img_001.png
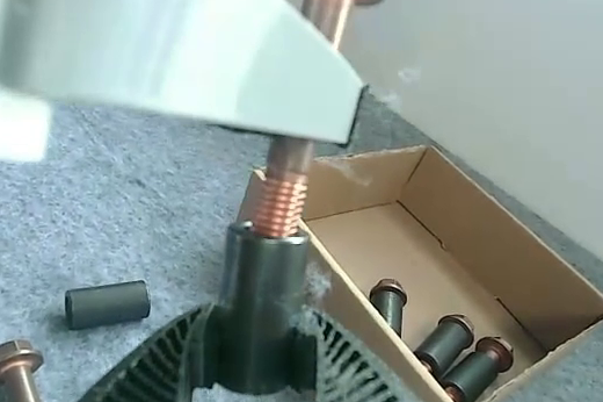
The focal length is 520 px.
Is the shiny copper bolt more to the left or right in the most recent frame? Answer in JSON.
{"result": "left"}
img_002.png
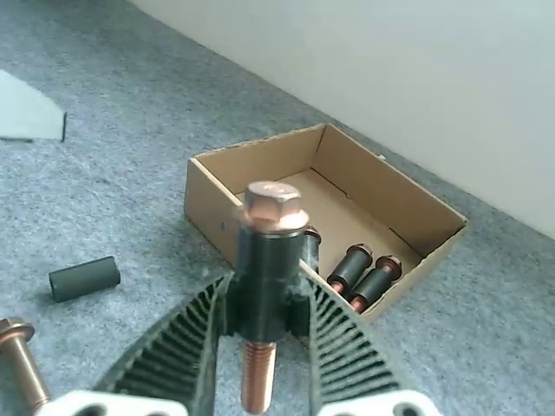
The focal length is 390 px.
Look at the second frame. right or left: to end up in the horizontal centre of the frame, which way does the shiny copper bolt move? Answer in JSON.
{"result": "right"}
